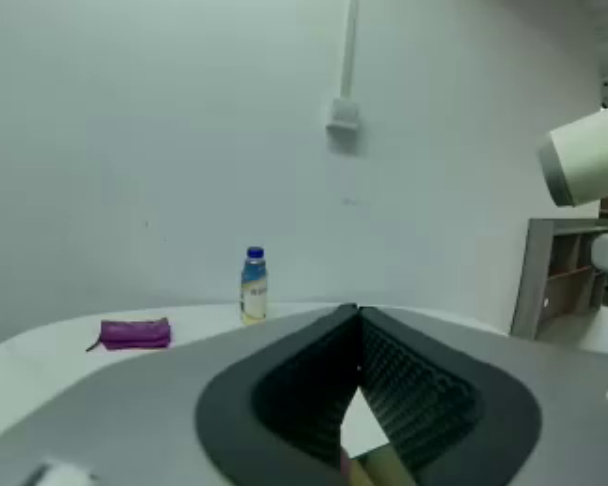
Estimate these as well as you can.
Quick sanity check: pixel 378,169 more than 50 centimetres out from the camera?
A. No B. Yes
B. Yes
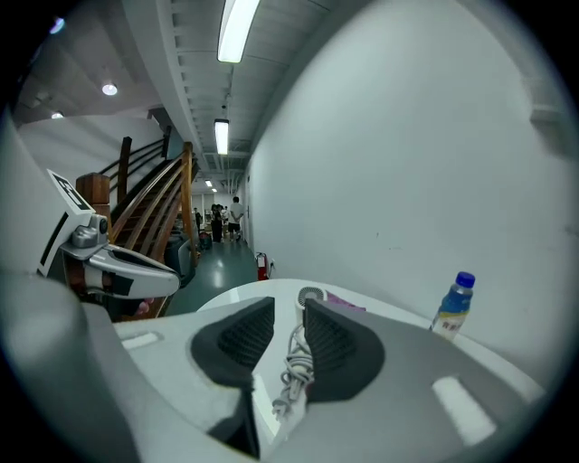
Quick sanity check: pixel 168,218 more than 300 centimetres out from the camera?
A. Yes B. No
B. No
